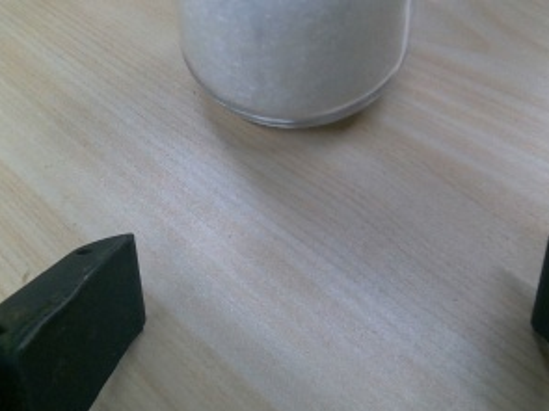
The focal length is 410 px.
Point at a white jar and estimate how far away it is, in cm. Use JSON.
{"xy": [294, 60], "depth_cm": 12.6}
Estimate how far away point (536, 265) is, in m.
0.135
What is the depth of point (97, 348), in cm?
7.6
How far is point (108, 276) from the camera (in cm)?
8.0
